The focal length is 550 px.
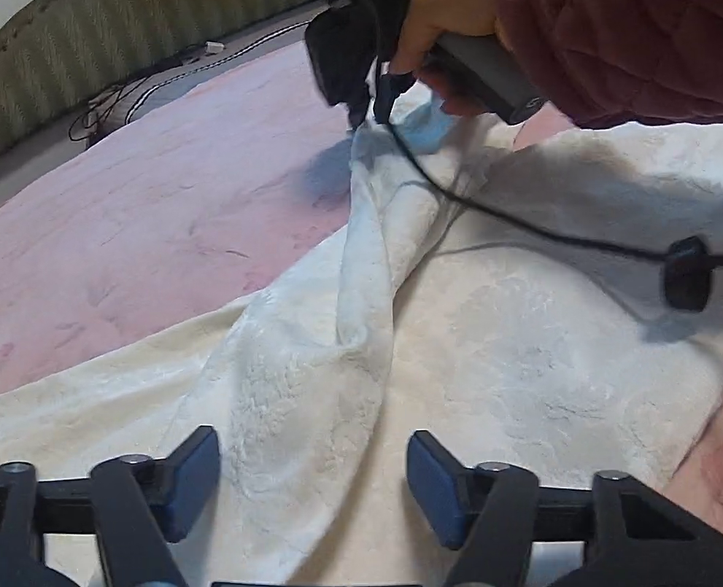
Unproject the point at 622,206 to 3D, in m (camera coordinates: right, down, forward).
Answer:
(0.138, -0.046, 0.261)

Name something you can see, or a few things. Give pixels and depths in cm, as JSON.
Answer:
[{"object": "pants", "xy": [506, 333], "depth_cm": 21.4}]

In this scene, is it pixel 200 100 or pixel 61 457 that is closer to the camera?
pixel 61 457

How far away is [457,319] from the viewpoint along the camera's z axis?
0.227 m

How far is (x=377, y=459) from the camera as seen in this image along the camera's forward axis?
0.576 ft

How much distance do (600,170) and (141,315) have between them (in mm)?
279

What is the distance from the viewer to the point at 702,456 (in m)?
0.151

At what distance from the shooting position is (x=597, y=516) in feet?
0.265

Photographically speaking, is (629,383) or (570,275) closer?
(629,383)

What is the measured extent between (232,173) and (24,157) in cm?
111.0

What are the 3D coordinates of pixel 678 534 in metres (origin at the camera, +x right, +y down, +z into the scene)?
(0.054, 0.040, 0.074)

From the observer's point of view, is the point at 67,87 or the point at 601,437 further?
the point at 67,87

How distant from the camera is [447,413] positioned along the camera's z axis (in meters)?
0.191

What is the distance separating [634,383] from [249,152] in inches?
14.82

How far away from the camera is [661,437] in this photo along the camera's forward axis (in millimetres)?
156

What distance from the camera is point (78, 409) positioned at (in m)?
0.224

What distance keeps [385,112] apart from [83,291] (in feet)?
0.751

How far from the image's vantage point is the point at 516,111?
0.234 m
